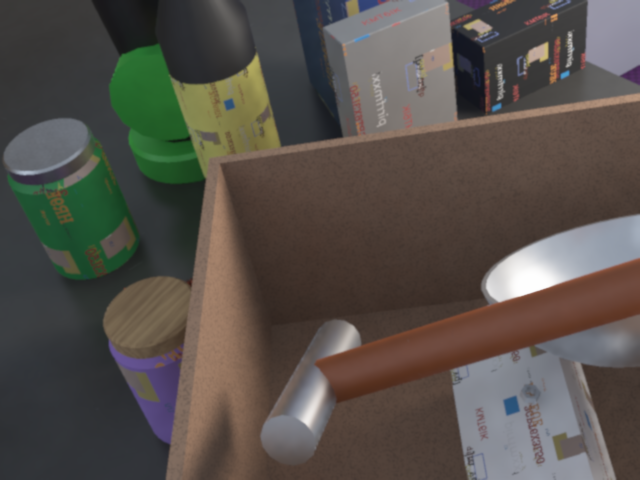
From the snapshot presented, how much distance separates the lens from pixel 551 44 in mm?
825

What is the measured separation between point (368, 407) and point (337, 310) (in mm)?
92

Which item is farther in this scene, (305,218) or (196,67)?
(196,67)

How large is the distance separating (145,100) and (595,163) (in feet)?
1.361

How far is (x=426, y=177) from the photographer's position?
1.893ft

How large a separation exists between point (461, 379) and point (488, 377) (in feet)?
0.058

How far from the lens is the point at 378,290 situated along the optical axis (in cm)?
65.2

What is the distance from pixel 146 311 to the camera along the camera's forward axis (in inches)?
21.79

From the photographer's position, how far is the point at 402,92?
66.3 centimetres

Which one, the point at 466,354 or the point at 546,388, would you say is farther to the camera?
the point at 546,388

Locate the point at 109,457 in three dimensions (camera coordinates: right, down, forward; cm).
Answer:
(-15.4, 15.9, 61.6)

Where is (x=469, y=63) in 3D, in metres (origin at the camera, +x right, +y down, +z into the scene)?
(0.146, -0.172, 0.822)

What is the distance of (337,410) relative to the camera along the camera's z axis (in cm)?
60.7

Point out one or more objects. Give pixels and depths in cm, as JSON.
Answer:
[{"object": "box", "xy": [516, 48], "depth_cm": 80.6}, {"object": "nut", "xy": [531, 390], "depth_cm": 48.4}]

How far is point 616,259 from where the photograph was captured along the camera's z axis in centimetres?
54.1

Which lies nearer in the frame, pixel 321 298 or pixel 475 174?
pixel 475 174

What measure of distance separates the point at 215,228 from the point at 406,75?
219 millimetres

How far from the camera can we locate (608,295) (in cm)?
38.1
